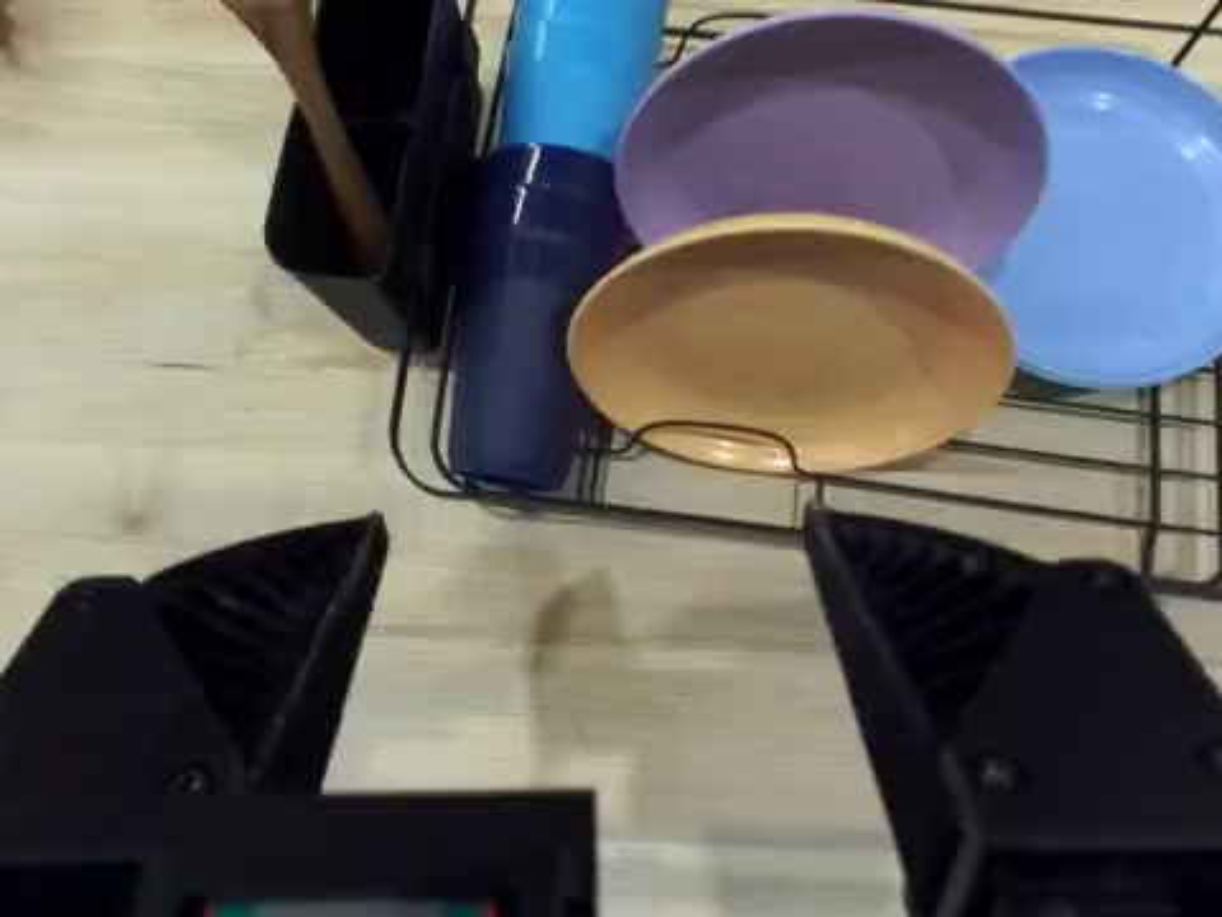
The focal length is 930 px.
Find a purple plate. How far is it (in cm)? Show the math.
Location: (838, 113)
Endpoints: (633, 117), (1045, 149)
Apparent size = sqrt((1045 - 633)**2 + (149 - 117)**2) = 413 px
True size ~ 16.1 cm
Depth = focal length * true size / apparent size = 930 * 16.1 / 413 = 36.3 cm
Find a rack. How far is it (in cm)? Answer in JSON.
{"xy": [1177, 441], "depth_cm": 46.5}
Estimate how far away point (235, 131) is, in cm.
52.5
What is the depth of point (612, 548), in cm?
46.3
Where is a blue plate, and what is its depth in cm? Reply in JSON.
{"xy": [1134, 278], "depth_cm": 46.0}
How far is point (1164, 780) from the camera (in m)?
0.11
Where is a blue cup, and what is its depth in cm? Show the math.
Location: (551, 238)
Endpoints: (509, 486), (563, 149)
Apparent size = sqrt((563 - 509)**2 + (486 - 149)**2) = 341 px
True size ~ 15.0 cm
Depth = focal length * true size / apparent size = 930 * 15.0 / 341 = 40.9 cm
